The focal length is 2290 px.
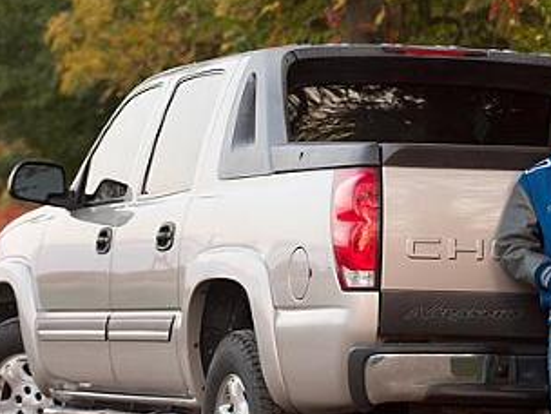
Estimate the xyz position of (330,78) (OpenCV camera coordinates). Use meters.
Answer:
(0.25, -0.58, 10.36)

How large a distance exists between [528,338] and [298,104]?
198 centimetres

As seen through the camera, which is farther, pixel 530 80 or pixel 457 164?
pixel 530 80

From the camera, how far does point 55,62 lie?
31.1m

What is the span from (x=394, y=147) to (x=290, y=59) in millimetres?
1569

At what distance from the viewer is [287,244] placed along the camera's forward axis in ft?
29.8

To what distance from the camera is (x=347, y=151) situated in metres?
8.72

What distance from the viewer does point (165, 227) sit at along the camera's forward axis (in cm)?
1046

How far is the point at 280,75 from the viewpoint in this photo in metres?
9.96

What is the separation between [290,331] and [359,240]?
0.60 m

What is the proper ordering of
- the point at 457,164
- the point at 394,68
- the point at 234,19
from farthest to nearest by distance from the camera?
the point at 234,19
the point at 394,68
the point at 457,164

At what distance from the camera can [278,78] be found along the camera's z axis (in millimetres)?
9926

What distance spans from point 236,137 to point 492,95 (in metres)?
1.28

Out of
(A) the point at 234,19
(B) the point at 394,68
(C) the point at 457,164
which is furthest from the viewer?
(A) the point at 234,19

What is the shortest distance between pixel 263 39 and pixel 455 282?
11.7 metres

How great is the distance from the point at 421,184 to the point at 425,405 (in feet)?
3.02

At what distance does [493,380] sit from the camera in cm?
875

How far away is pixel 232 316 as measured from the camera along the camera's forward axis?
10.1 m

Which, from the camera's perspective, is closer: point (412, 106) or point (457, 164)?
point (457, 164)

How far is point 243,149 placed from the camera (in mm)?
9887

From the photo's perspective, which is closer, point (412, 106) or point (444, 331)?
point (444, 331)

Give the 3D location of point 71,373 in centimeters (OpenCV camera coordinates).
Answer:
(-102, 83, 1148)

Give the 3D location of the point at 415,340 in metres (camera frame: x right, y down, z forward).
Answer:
(0.53, 0.51, 8.74)
